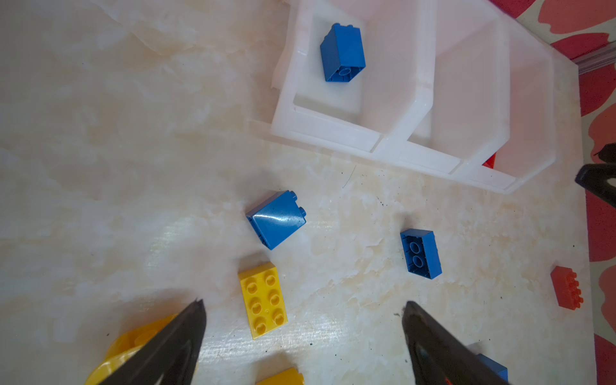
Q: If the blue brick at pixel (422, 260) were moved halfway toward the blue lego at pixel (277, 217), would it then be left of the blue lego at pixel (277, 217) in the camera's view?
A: no
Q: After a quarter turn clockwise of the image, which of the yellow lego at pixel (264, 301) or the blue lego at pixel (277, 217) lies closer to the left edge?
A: the yellow lego
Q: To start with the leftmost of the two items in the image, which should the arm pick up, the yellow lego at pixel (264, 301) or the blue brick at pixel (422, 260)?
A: the yellow lego
